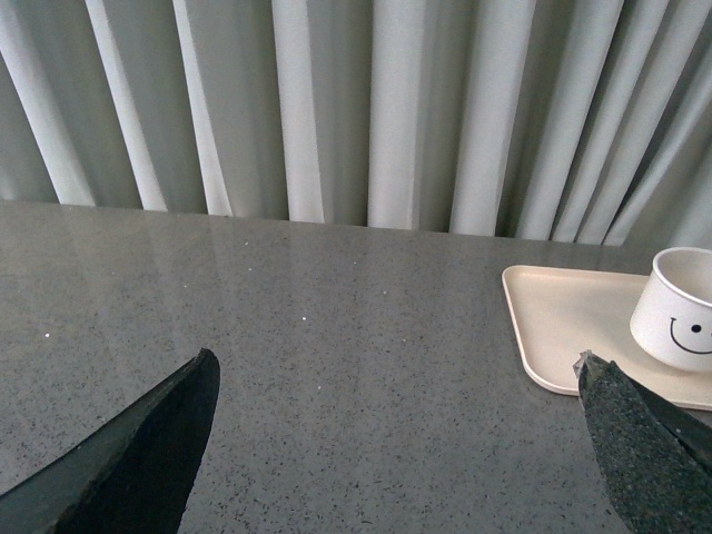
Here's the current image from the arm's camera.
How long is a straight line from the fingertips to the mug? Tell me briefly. 40.9 cm away.
